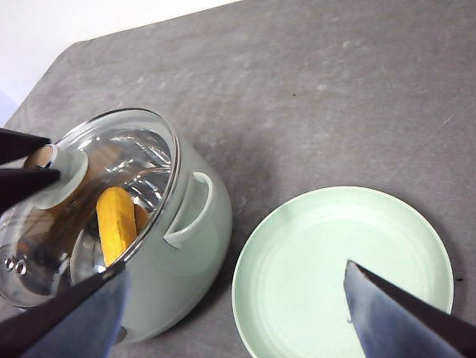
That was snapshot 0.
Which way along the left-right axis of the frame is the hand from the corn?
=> right
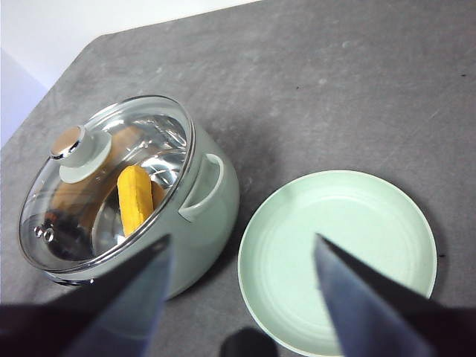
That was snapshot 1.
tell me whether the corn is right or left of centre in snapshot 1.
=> left
